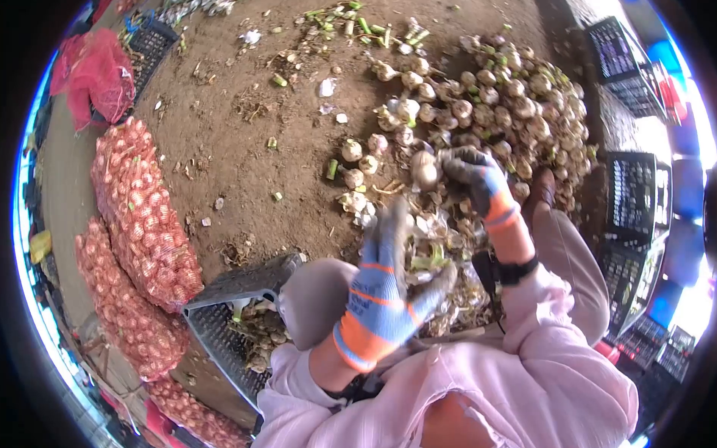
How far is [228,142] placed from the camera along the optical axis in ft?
1.815

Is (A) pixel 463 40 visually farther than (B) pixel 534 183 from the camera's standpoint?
No

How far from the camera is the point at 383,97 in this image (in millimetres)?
580

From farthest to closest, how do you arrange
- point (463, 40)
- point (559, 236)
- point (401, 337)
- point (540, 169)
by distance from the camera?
point (540, 169)
point (463, 40)
point (559, 236)
point (401, 337)

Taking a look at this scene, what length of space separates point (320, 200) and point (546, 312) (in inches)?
21.41

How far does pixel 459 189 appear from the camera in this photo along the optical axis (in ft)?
1.015

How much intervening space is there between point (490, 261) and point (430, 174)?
0.165 meters

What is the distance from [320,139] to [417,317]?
0.504 metres

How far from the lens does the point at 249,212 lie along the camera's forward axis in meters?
0.604

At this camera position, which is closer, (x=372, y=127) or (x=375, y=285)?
(x=375, y=285)

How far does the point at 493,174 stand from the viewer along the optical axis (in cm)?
25.8

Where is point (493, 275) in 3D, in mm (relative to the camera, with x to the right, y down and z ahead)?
(209, 82, 311)

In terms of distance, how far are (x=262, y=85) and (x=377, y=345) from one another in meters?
0.669

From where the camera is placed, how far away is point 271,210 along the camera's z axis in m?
0.603

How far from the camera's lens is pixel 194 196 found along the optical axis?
0.592 meters

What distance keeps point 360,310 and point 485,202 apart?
211 mm

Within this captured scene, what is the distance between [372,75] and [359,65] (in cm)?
4.9

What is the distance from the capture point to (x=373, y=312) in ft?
0.631

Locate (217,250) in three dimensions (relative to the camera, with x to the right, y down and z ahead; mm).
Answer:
(-441, 83, 622)

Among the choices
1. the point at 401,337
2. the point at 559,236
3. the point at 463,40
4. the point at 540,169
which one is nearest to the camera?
the point at 401,337

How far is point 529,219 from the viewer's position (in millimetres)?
567

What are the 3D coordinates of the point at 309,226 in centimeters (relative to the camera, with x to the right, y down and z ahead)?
(-12.9, 0.6, 60.7)

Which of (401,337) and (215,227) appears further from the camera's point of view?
(215,227)
